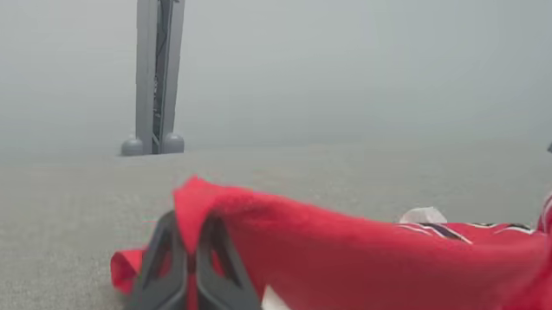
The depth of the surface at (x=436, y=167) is 56 cm.
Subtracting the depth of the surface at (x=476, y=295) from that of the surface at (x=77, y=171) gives 19 cm.
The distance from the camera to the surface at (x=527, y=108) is 110 cm.
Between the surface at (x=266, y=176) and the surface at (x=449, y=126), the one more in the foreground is the surface at (x=266, y=176).
